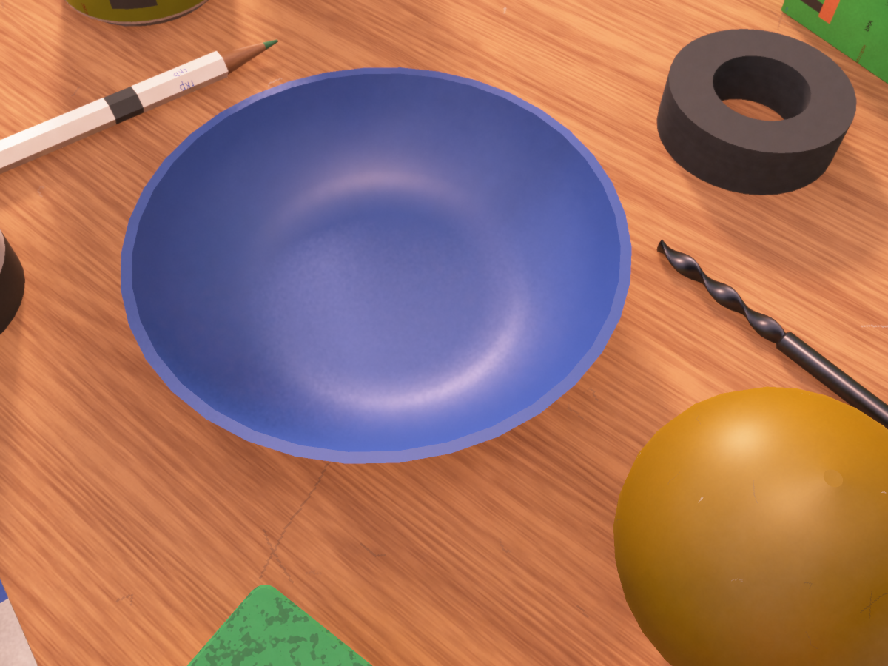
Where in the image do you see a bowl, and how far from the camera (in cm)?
[376, 265], 26.3 cm

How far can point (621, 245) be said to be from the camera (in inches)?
9.35

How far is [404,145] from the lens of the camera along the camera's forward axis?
0.281 meters

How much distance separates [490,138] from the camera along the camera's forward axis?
27.5cm

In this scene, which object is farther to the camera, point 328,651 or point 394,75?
point 394,75

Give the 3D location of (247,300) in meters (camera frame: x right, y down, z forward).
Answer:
(-0.057, -0.010, 0.255)

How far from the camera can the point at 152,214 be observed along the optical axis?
0.245m

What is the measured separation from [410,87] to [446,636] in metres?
0.166

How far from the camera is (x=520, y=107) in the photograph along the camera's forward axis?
268 millimetres

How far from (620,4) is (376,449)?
0.224 meters

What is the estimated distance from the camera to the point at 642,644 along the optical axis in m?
0.206

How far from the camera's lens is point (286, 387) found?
23.6 cm

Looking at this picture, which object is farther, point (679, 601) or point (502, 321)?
point (502, 321)

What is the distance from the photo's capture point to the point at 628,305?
26.1 centimetres

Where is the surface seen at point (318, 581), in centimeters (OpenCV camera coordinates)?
(-3.1, 6.1, 21.4)

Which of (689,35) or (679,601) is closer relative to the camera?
(679,601)

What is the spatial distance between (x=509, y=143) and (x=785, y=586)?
0.534 feet

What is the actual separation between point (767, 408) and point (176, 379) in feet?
0.444
